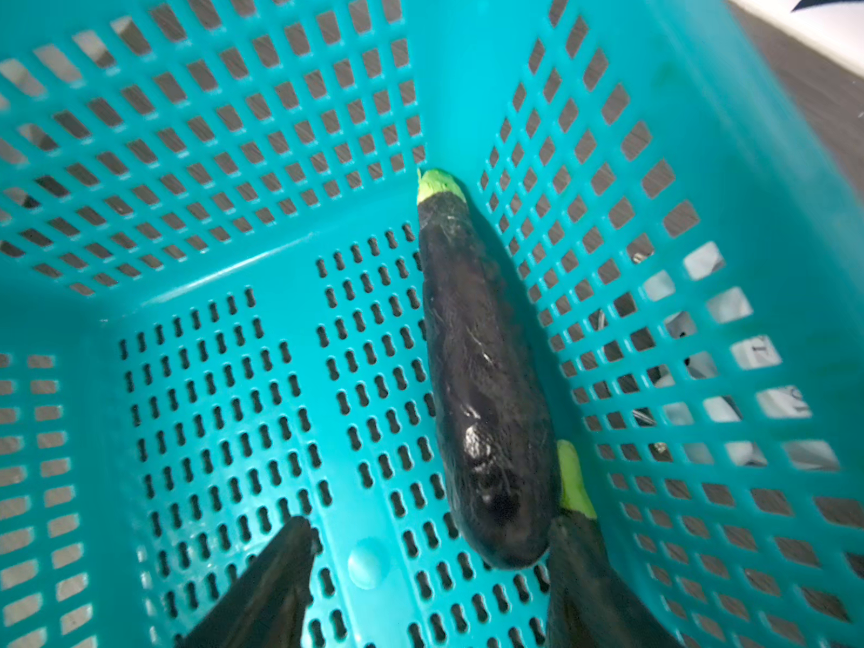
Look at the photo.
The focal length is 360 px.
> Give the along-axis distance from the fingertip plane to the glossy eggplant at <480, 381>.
40 millimeters
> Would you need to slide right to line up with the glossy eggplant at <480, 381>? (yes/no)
yes
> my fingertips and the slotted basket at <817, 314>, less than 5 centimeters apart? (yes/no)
no
